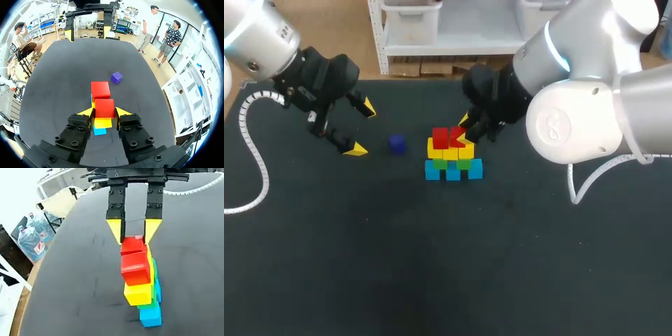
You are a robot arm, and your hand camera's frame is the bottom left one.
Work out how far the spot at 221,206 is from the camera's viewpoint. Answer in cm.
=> 43.6cm
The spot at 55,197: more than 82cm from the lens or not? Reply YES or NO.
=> YES
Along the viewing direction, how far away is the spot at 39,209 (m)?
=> 1.742m
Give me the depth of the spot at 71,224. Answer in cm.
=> 63.2cm
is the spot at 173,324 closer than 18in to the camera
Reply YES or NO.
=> YES
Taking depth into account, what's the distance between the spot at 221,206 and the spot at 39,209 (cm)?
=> 175.4cm
